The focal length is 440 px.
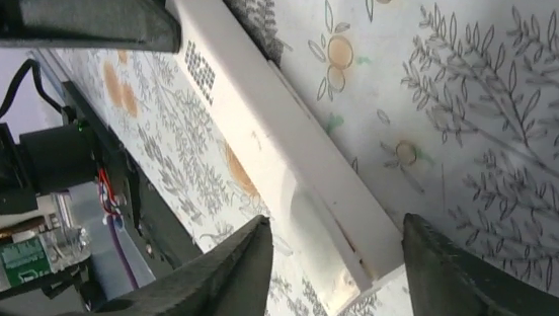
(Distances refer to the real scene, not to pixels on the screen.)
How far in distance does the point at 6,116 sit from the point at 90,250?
24.9 cm

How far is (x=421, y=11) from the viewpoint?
12.2cm

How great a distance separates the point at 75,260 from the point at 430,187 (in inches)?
30.60

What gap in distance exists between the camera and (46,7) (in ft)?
0.64

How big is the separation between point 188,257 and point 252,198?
5.62 inches

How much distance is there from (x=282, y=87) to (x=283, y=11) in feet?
0.10

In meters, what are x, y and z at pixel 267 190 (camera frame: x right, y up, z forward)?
(-0.004, -0.013, 0.170)

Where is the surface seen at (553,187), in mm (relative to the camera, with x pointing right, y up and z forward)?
(69, -8, 102)

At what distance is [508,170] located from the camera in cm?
11.1

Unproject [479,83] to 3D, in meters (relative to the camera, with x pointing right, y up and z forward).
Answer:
(0.054, 0.020, 0.112)

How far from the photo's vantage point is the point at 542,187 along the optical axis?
0.344 ft

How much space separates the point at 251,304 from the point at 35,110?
2.467ft

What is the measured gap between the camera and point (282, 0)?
174 mm

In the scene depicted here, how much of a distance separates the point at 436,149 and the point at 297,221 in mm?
55

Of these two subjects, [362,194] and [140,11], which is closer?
[362,194]

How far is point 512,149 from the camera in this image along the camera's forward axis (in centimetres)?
10.9

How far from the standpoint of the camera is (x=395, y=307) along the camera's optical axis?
166 mm

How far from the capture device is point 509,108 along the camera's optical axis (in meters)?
0.11

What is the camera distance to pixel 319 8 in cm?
15.7

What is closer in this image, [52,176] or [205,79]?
[205,79]

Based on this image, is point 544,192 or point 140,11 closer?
point 544,192

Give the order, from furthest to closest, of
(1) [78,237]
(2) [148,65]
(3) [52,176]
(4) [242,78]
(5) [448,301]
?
(1) [78,237] → (3) [52,176] → (2) [148,65] → (4) [242,78] → (5) [448,301]

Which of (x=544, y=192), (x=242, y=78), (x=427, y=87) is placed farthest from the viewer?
(x=242, y=78)
